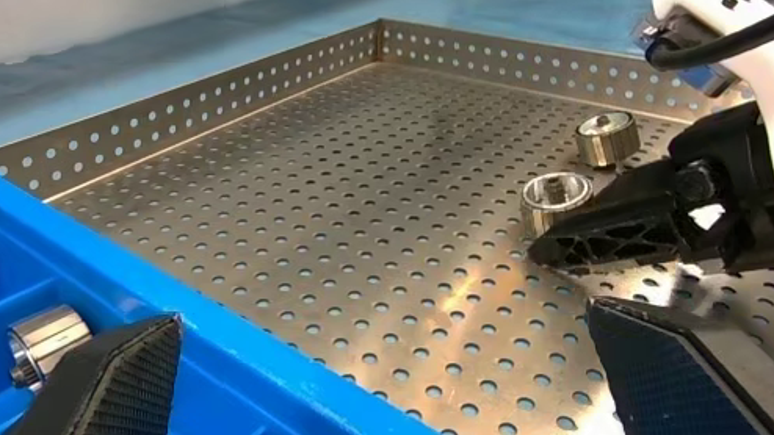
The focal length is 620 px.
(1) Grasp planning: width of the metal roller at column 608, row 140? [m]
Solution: about 0.041 m
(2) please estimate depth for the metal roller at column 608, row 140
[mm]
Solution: about 413 mm
